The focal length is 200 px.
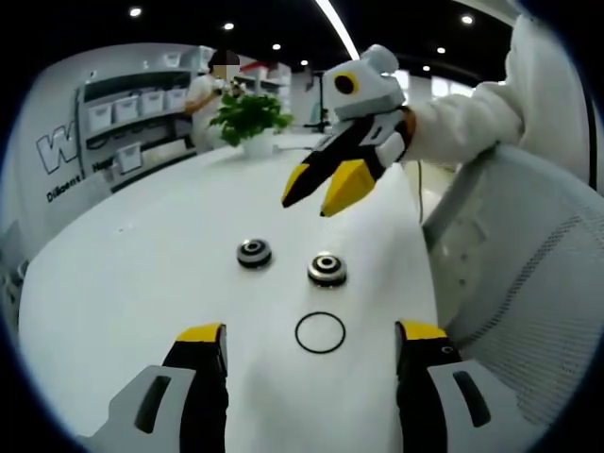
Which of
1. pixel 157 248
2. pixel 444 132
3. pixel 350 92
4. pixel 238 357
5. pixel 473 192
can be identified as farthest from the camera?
pixel 157 248

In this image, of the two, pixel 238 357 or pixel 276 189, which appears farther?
pixel 276 189

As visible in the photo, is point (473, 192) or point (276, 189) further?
point (276, 189)

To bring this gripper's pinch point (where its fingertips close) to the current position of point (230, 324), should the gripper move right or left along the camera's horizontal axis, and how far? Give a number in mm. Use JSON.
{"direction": "left", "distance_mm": 76}

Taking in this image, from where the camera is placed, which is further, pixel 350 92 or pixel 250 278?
pixel 250 278

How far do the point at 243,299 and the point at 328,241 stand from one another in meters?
0.142

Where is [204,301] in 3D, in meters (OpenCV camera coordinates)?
(-0.110, 0.074, 0.185)

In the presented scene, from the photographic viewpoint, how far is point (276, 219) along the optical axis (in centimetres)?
33.5

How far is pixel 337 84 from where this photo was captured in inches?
6.47

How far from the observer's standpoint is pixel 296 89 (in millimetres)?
4289

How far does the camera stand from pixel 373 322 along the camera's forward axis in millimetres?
166

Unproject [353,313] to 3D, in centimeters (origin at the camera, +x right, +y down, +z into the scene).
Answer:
(4.4, 7.8, 17.6)

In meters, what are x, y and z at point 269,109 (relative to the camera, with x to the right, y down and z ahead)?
(-0.152, -0.487, 0.684)

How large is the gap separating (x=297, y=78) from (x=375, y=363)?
5.777 metres

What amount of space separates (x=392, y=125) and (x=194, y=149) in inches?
100.72

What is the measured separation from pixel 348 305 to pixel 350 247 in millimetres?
96

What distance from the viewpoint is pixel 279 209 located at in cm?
36.5

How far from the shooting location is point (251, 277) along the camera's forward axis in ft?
0.717

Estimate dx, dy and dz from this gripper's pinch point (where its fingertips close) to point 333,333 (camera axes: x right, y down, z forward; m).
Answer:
(0.019, 0.030, 0.044)

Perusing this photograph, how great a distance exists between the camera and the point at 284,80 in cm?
354.4

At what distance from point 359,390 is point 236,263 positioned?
0.644ft

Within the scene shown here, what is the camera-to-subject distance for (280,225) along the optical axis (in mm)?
318

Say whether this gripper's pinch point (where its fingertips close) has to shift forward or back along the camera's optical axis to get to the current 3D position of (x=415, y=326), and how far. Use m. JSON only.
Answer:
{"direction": "back", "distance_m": 0.027}

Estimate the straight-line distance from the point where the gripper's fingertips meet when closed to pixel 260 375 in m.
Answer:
0.067

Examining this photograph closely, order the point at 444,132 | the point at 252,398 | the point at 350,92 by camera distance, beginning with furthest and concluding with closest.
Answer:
the point at 444,132, the point at 350,92, the point at 252,398

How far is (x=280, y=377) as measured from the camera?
0.124 meters

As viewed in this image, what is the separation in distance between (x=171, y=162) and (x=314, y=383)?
273.1 cm
